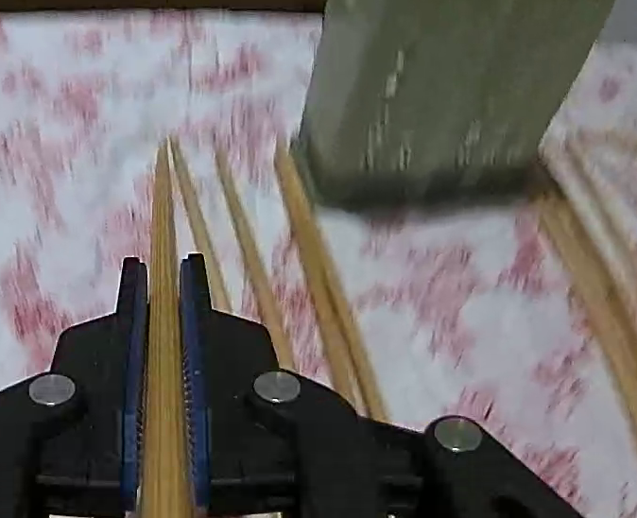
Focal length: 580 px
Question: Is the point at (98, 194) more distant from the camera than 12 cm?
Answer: Yes.

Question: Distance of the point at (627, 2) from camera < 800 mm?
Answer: No.

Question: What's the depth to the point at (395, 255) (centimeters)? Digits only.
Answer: 27.9

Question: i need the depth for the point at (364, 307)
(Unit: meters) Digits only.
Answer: 0.256

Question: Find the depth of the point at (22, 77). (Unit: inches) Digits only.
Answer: 11.5

